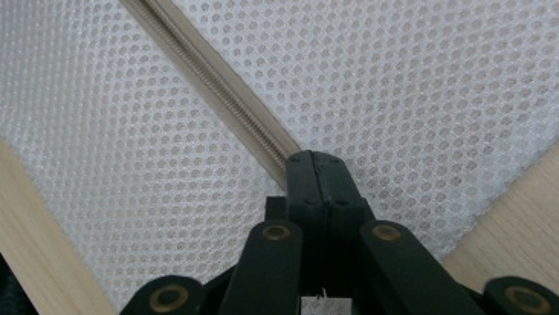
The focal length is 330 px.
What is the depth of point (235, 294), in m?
0.053
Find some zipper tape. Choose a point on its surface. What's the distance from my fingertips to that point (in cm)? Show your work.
Where the fingertips would meet: at (309, 179), depth ≈ 11.2 cm
Zipper tape: at (213, 69), depth ≈ 12.2 cm
Ahead = object depth - fingertip depth = 12.2 - 11.2 = 1.0 cm
Right of the fingertips ≈ -3.5 cm
Down from the fingertips ≈ -4.0 cm
Straight-line distance = √(ahead² + right² + down²) = √(1.0² + (-3.5)² + (-4.0)²) = 5.4 cm
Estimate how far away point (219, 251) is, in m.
0.114
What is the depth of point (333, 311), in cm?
10.4
